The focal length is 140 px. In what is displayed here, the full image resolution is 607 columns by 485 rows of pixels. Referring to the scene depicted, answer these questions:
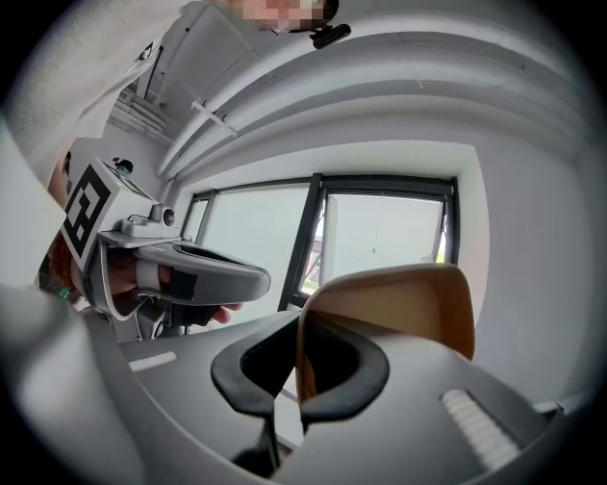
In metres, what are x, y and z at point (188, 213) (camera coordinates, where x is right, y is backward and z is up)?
(-1.982, -2.087, 0.498)

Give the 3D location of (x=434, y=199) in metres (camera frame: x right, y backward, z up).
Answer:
(0.760, -0.654, 0.247)

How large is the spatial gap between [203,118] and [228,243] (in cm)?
118.1

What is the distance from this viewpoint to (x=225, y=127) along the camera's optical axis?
2.763 ft

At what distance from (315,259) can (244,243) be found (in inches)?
27.65

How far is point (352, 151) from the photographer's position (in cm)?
67.9

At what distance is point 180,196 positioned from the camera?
1.909 metres

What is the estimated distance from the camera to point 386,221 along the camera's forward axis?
87.1cm

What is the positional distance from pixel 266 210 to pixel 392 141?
1.031 meters

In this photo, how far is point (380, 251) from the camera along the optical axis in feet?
2.946

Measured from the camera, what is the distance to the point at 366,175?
2.706ft

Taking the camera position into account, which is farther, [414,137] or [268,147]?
[268,147]

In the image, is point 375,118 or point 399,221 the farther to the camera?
point 399,221

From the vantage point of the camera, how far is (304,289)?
985 millimetres

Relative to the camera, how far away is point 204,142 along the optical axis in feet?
3.405

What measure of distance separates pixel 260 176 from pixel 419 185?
1183mm

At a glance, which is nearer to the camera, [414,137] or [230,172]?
[414,137]

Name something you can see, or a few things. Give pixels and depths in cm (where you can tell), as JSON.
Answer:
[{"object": "dark-framed window", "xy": [379, 237]}, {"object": "tan paper food container", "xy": [398, 311], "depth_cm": 12.1}]
